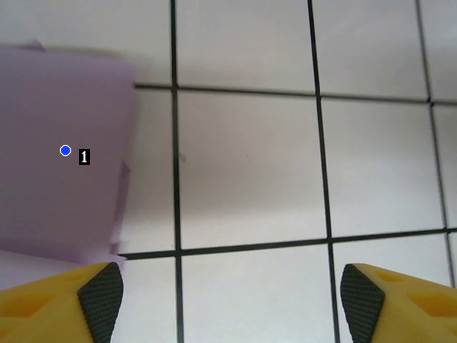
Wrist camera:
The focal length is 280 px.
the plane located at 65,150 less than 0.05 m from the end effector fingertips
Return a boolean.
False
